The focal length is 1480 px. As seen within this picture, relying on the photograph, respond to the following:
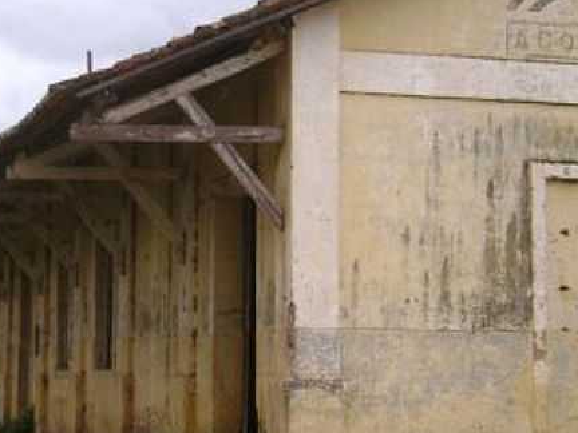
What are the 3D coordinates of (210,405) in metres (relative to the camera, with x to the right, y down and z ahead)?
(-0.77, 1.87, 14.59)

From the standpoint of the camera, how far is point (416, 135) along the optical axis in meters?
13.1

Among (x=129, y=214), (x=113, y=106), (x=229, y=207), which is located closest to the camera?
(x=113, y=106)

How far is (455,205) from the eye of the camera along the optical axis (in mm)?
13202

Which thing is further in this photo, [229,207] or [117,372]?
[117,372]

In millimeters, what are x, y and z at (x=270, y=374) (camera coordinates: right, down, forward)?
(-158, 1384, 12925)

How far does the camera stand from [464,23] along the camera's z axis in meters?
13.4

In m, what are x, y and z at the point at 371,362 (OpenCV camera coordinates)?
(0.70, 1.26, 12.72)

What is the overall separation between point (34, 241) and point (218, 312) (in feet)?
31.2

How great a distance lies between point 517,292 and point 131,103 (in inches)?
151

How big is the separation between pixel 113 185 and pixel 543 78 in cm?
648

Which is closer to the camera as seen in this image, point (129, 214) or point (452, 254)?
point (452, 254)

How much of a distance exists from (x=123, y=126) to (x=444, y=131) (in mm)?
2929

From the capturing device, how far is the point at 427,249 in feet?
42.8

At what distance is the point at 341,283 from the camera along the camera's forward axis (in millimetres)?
12701

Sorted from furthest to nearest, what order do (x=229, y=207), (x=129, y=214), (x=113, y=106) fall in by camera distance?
1. (x=129, y=214)
2. (x=229, y=207)
3. (x=113, y=106)

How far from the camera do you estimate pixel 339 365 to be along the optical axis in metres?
12.5

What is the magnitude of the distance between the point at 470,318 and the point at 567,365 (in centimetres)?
105

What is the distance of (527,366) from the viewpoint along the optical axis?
43.4ft

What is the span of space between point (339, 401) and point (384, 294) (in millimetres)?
1043

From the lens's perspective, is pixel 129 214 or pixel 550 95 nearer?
pixel 550 95

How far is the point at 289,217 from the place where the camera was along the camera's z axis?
12.6 metres

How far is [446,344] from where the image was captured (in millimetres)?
12988
